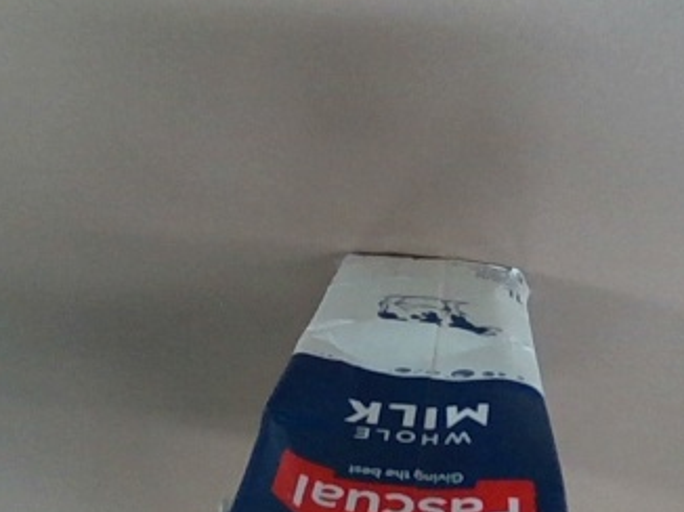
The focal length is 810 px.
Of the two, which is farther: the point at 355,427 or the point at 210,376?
the point at 210,376

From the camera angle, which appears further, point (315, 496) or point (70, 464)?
point (70, 464)

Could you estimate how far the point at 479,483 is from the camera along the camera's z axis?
0.171 metres

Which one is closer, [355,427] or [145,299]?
[355,427]

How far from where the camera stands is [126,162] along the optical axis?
1.088ft

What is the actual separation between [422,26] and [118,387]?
203 millimetres

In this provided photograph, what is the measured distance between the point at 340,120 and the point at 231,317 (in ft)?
0.316

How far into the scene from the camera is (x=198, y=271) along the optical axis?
13.47 inches

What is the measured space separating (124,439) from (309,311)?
0.371 ft

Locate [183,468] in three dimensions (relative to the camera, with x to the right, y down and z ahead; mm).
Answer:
(-73, 99, 378)

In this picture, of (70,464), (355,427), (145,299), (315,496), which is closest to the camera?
(315,496)

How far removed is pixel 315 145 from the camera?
1.035ft

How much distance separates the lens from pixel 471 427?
7.61 inches

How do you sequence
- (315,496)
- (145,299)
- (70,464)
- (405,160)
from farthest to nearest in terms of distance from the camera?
1. (70,464)
2. (145,299)
3. (405,160)
4. (315,496)

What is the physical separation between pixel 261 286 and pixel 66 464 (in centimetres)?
13.9

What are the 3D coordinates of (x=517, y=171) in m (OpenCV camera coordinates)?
(0.066, -0.032, 0.304)

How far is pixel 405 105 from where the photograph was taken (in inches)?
11.97

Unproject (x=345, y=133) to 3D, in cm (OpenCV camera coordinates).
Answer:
(0.2, -4.5, 31.2)

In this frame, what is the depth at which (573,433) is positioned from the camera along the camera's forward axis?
0.336 metres

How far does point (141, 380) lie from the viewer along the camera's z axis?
0.365 m

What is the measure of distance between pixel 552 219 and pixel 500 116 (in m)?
0.044

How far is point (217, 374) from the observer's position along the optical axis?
35.7 centimetres

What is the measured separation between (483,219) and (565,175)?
35 millimetres
